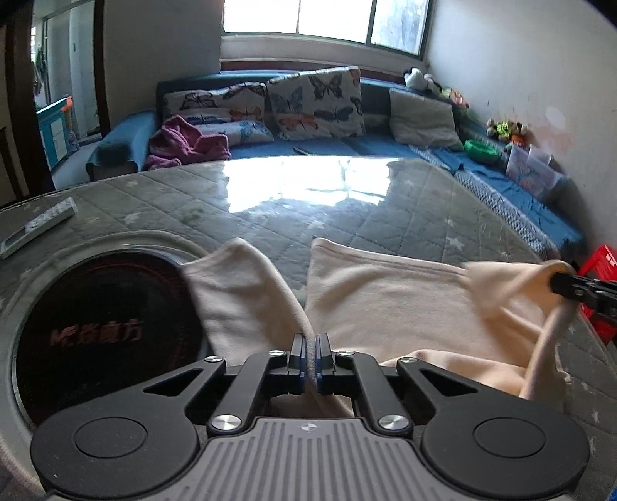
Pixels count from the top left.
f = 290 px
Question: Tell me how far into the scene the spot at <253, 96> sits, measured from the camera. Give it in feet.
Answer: 4.7ft.

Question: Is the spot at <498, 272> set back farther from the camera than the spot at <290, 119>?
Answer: No.

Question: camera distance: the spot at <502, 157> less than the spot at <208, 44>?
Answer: No.

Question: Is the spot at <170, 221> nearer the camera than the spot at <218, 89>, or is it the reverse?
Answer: The spot at <170, 221>.

